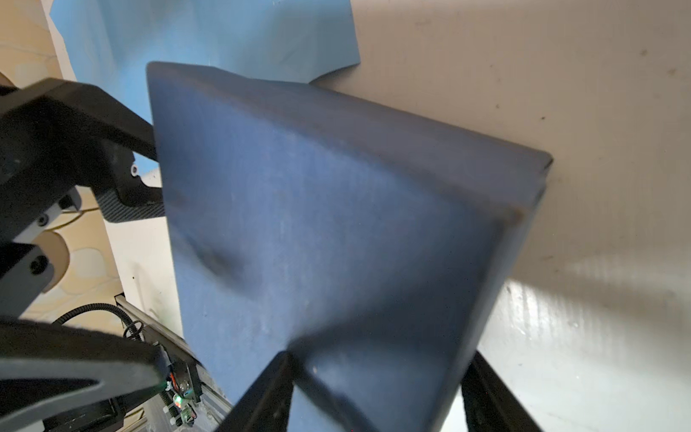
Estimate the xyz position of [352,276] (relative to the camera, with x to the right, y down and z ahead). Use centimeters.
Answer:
(0.2, 1.5, 7.6)

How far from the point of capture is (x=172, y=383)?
0.450m

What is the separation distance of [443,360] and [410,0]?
0.129 m

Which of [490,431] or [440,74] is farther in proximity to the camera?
[440,74]

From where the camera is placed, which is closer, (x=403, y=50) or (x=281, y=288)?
(x=281, y=288)

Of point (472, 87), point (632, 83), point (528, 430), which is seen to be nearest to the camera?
point (528, 430)

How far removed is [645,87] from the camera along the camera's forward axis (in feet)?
0.256

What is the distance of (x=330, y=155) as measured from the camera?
71 mm

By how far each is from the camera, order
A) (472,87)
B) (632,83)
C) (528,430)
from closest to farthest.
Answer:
(528,430)
(632,83)
(472,87)

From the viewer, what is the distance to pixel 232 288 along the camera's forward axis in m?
0.111

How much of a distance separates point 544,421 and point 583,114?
120 millimetres

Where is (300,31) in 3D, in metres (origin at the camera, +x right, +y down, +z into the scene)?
(-0.024, -0.096, 0.159)

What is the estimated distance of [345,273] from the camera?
0.255 feet

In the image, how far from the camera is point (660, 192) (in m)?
0.081

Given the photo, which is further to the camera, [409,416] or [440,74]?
[440,74]

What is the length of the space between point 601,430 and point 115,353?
0.182 meters

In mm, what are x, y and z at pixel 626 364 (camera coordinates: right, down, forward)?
(102, 50, 95)

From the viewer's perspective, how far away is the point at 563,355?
0.356 ft

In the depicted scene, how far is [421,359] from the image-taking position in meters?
0.070

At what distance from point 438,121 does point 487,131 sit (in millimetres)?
21

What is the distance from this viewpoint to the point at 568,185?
96 mm

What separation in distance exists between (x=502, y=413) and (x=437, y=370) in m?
0.016
